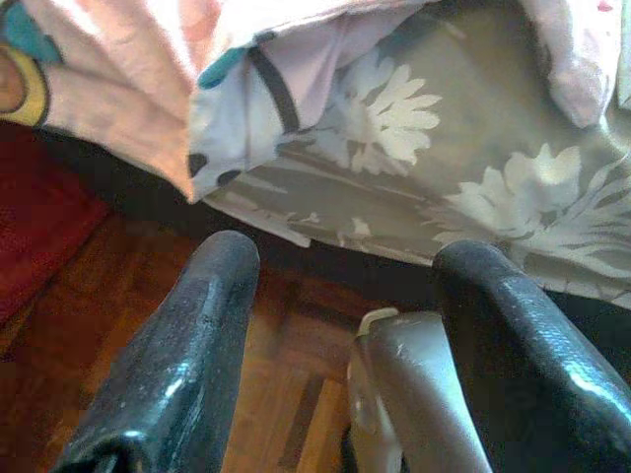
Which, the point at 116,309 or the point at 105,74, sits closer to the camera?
the point at 105,74

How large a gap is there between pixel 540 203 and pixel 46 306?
647 mm

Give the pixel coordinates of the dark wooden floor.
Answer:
(127, 324)

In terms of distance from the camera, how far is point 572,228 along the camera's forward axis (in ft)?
0.864

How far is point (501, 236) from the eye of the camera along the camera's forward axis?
0.288 meters

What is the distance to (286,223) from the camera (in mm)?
388

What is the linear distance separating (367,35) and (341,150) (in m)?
0.077

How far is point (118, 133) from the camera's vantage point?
27.7 cm

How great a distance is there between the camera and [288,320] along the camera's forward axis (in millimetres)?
582

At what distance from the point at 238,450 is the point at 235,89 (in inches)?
19.60

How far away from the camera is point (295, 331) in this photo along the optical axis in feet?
1.891

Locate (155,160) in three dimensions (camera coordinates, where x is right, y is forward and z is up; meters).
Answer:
(-0.110, 0.273, 0.052)

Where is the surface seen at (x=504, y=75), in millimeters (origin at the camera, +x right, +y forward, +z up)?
(101, 211, 86)

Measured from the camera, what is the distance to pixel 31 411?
0.535 m

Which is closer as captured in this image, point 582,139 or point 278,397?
point 582,139

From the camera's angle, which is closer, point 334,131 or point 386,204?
point 334,131

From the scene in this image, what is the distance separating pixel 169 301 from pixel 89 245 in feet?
2.087

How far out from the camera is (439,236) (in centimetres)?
32.6
